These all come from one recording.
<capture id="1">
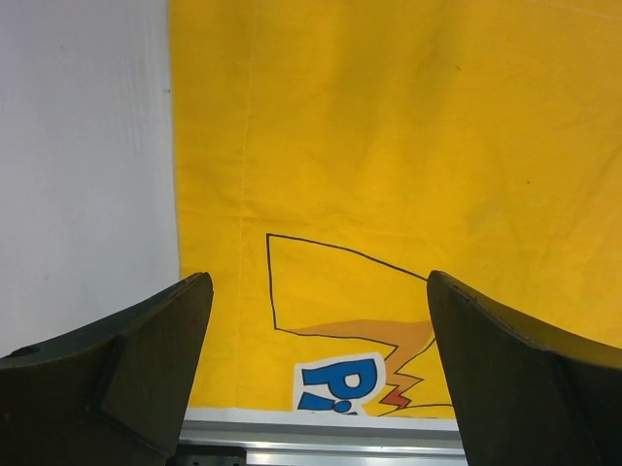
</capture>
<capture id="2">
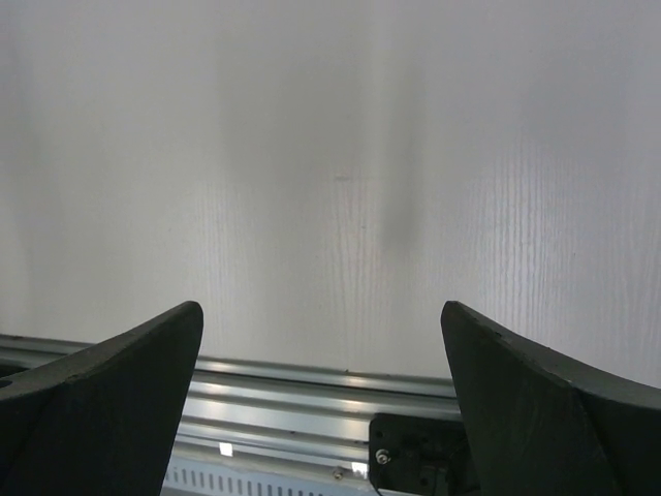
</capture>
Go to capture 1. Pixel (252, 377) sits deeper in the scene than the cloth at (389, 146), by 9.8 cm.
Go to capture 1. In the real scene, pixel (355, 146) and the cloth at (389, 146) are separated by 2.1 cm, point to point.
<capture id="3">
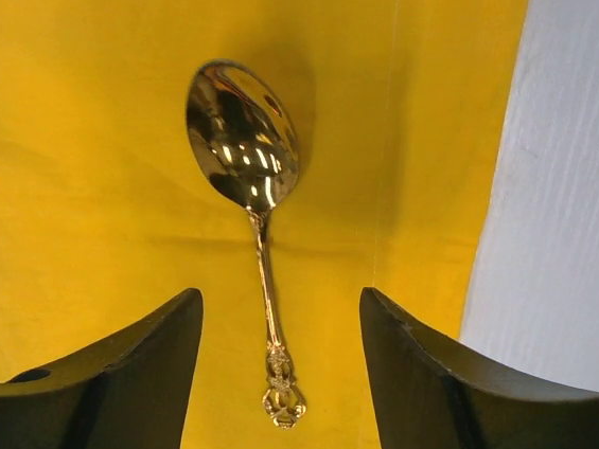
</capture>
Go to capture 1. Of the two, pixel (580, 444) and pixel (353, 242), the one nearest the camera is pixel (580, 444).
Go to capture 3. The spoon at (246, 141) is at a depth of 14.7 cm.
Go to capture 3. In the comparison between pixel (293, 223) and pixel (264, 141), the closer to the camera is pixel (264, 141).
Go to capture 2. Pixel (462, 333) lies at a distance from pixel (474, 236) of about 21.2 cm.
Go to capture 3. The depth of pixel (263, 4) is 14.5 cm.
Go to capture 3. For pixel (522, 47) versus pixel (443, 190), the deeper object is pixel (443, 190).
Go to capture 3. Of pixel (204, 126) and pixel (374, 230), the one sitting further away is pixel (374, 230).
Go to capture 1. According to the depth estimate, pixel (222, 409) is 35.4 cm from the camera.
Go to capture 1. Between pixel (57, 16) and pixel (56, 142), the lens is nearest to pixel (57, 16).
